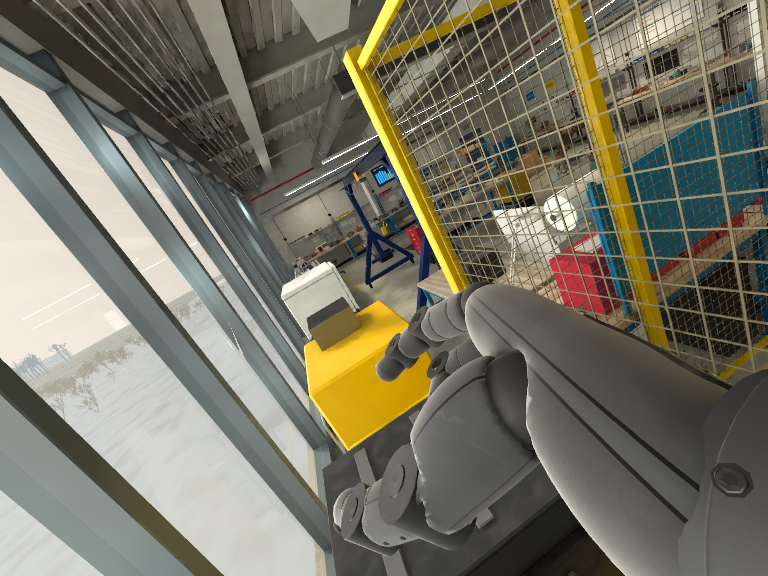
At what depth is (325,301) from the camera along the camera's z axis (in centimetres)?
395.6

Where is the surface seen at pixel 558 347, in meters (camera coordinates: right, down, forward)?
(0.040, 0.014, 0.073)

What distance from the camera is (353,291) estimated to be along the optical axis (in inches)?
324.02

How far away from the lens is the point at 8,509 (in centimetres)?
718.1

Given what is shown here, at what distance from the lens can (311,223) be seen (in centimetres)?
1192.1

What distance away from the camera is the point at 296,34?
503.9 cm

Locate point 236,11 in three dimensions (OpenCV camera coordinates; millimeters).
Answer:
(-1812, -3396, 3914)

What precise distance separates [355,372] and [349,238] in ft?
33.696

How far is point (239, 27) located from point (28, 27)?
280.9cm

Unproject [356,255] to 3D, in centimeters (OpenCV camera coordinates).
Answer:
(-102.1, -120.7, 1183.1)

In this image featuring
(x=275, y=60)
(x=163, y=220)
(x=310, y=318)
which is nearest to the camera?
(x=310, y=318)

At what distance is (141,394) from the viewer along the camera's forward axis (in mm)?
10910

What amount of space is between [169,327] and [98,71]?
3.031 m

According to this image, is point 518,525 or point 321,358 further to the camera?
point 321,358

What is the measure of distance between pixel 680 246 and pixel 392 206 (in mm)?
11534

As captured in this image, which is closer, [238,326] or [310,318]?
[310,318]

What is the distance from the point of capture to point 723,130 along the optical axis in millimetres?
1659

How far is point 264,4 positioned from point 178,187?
9.212 feet

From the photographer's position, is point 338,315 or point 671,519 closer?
point 671,519

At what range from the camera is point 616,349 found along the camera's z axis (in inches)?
2.61

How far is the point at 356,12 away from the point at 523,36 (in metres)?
9.029

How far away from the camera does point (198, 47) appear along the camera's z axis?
4.169 m

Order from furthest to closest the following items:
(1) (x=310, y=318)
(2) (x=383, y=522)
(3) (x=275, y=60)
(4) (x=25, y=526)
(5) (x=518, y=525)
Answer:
(4) (x=25, y=526) → (3) (x=275, y=60) → (1) (x=310, y=318) → (5) (x=518, y=525) → (2) (x=383, y=522)
